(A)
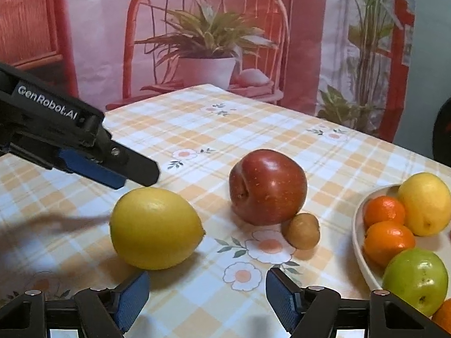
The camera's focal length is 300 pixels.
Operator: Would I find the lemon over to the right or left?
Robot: left
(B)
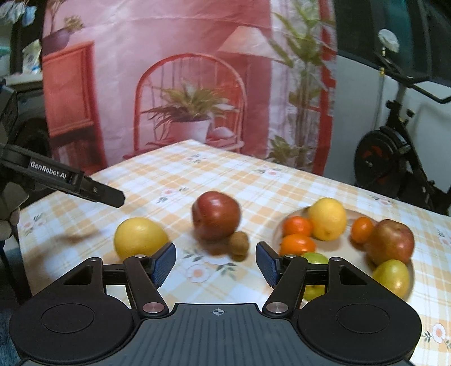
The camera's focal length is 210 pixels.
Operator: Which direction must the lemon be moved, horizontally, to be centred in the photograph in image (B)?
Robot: left
